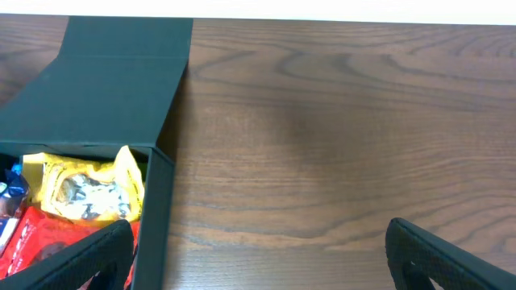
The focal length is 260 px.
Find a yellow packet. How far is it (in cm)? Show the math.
Location: (89, 192)
Opposite edges: (81, 159), (87, 224)
Span in pixels = √((87 − 81)² + (224 − 159)²) = 65 px
True span ≈ 7.2 cm
Distance from the camera = focal length × true span / span in pixels = 260 × 7.2 / 65 = 28.8 cm
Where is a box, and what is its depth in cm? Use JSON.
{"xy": [90, 109], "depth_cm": 31.0}
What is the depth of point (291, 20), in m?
0.427
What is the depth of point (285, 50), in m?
0.409
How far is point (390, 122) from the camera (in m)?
0.375
